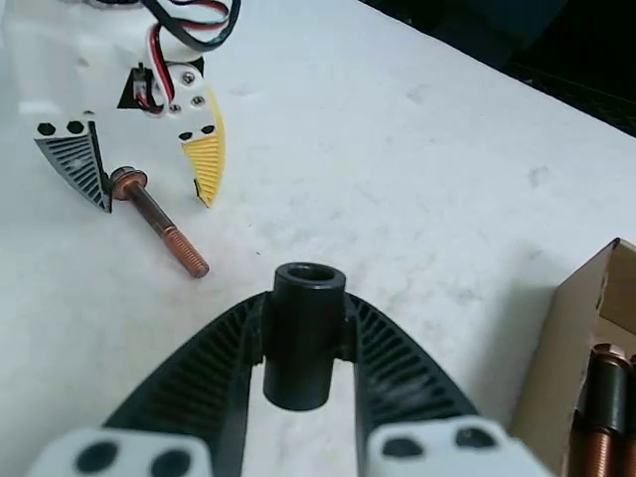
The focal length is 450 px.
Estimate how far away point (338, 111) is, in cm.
34.2
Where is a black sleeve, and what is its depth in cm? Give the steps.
Position in the image: (303, 288)
Edge pixels: (307, 262), (307, 410)
Size in pixels = 410 - 262 = 148 px
True size ≈ 4.3 cm
Distance = focal length × true size / size in pixels = 450 × 4.3 / 148 = 13.1 cm
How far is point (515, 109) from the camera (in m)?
0.394
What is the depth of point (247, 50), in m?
0.372
